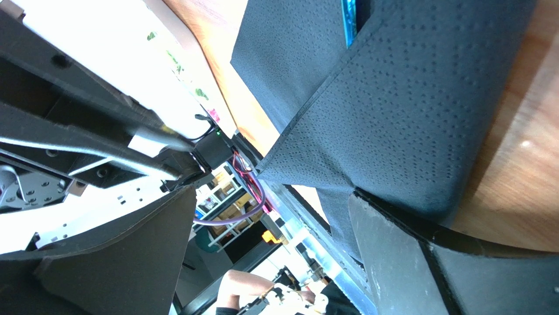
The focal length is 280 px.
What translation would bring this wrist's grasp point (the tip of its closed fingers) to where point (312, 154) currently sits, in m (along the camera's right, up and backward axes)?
(0.017, 0.018, 0.024)

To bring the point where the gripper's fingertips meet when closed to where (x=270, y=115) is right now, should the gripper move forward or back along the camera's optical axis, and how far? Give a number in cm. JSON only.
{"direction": "forward", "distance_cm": 5.7}

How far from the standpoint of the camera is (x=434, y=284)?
0.074 meters

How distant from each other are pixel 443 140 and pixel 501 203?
0.025 metres

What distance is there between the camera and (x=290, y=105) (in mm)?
158

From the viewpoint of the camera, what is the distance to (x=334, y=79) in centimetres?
8.6

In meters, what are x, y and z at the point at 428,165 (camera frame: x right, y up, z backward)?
(0.043, -0.002, -0.078)

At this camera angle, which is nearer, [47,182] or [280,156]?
[280,156]

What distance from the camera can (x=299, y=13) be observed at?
0.305 ft

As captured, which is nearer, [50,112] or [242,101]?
[50,112]

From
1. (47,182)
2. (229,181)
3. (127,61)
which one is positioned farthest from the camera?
(229,181)

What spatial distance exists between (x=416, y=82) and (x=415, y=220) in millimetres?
49

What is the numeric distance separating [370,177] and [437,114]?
0.044 meters

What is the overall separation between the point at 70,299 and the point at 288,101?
125mm

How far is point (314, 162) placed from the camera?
12.8 centimetres

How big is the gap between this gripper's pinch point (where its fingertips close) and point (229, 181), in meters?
4.710

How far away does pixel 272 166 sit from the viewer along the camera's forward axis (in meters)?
0.156

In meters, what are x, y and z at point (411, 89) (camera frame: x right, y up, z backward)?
(0.032, 0.016, -0.067)

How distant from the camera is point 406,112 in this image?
72 mm

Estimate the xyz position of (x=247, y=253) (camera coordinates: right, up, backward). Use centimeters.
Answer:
(-47.6, -163.5, -476.9)

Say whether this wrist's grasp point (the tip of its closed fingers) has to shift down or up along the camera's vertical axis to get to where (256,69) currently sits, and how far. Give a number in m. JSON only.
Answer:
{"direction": "up", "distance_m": 0.069}

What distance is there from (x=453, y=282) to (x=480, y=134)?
3.5 centimetres

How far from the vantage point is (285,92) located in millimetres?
152

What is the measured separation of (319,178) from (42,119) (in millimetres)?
141

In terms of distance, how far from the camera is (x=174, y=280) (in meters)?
0.118

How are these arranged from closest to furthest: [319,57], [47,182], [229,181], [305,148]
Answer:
[319,57] → [305,148] → [47,182] → [229,181]

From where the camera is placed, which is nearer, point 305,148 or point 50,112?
point 305,148
